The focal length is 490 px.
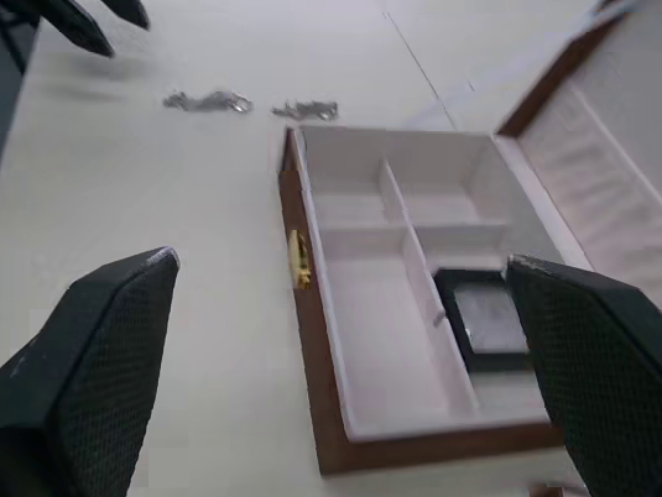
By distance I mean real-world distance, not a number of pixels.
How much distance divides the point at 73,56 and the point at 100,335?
0.463 meters

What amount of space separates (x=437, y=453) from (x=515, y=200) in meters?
0.193

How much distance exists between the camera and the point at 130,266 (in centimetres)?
8.4

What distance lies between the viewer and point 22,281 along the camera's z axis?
0.288 meters

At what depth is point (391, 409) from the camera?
28.6cm

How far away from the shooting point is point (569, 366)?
0.279 feet

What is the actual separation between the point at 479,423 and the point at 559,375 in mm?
166

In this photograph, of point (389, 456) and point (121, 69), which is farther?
point (121, 69)

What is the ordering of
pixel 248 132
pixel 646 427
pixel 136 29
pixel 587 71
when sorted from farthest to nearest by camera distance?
pixel 136 29 > pixel 248 132 > pixel 587 71 > pixel 646 427

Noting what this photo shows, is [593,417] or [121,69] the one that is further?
[121,69]

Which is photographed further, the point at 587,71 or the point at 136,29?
the point at 136,29

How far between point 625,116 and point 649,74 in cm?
2.7

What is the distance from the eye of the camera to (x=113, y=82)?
41.9 cm

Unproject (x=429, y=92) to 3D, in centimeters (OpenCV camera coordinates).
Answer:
(10.6, -16.9, 51.9)

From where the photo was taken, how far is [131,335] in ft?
0.249

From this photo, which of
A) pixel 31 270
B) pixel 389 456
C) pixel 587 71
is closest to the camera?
pixel 389 456

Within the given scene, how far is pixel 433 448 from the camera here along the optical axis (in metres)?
0.246

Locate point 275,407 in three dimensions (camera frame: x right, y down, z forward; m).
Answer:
(-0.032, 0.091, 0.278)

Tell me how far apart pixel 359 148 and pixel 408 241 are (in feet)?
0.278

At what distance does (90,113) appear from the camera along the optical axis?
0.390 metres

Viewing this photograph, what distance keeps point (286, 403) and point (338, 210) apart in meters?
0.153

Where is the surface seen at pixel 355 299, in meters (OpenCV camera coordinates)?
(0.016, 0.034, 0.328)

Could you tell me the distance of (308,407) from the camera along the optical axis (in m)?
0.282
